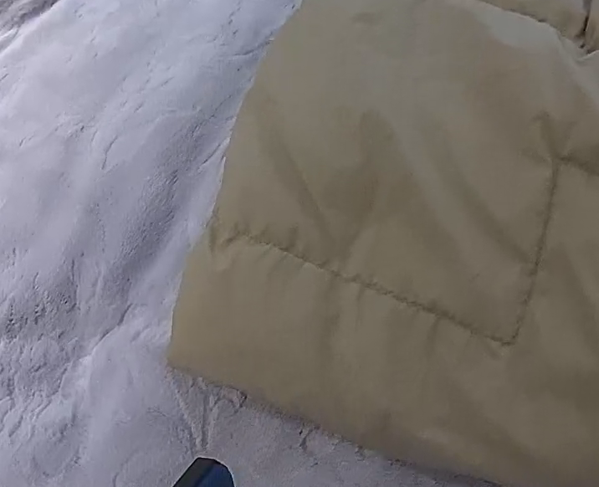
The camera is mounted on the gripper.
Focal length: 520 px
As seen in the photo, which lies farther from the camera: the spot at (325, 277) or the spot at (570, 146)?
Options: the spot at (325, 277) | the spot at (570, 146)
the spot at (325, 277)
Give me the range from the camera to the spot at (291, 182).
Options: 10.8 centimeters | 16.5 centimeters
16.5 centimeters
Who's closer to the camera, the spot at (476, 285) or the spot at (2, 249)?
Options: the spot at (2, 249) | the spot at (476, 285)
the spot at (476, 285)
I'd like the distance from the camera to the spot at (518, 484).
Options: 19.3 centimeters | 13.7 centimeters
13.7 centimeters
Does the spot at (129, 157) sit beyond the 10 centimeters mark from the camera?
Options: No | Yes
Yes
